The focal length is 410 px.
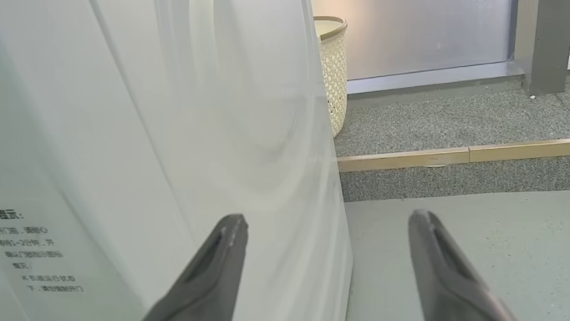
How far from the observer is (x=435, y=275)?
84 millimetres

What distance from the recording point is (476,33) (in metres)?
1.07

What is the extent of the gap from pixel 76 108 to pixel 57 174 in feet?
0.09

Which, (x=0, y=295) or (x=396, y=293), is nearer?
(x=0, y=295)

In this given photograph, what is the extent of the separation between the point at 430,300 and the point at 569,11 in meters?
1.06

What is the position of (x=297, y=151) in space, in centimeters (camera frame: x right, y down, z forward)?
(1.3, -1.0, 45.2)

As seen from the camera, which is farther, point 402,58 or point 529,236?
point 402,58

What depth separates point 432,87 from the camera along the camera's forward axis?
1078 mm

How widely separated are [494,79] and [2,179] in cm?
112.4

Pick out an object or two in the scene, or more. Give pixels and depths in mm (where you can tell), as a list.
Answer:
- woven bin (333,68)
- machine (71,117): 164 mm

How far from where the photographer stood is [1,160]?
0.535 feet

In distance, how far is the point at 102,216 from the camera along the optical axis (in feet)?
0.58

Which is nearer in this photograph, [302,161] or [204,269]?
[204,269]

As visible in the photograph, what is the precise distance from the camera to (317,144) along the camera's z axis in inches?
21.15

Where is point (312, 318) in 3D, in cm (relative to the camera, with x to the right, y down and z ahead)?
(3.3, 18.6, 48.1)

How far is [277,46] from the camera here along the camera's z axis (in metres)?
0.40

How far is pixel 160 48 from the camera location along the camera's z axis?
218mm

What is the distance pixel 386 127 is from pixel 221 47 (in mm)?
778
